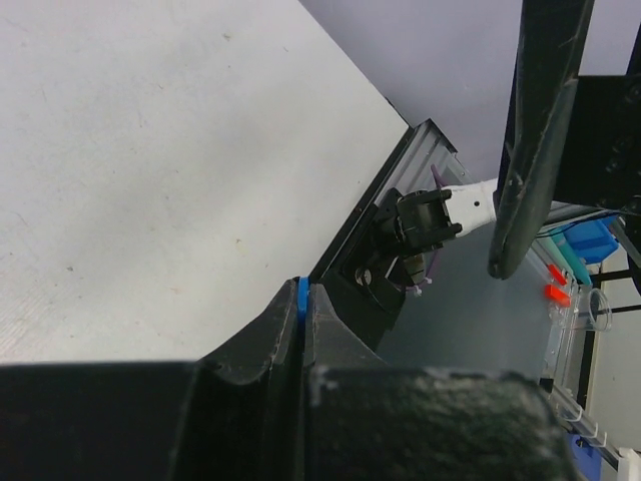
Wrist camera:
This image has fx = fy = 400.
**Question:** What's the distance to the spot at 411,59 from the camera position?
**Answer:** It's about 71.9 centimetres away.

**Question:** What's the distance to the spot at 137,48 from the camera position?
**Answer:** It's about 50.9 centimetres away.

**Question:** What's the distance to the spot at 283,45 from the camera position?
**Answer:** It's about 64.5 centimetres away.

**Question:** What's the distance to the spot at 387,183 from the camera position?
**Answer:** It's about 68.2 centimetres away.

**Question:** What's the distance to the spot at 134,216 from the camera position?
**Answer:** It's about 45.5 centimetres away.

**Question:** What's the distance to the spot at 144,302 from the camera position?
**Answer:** It's about 43.8 centimetres away.

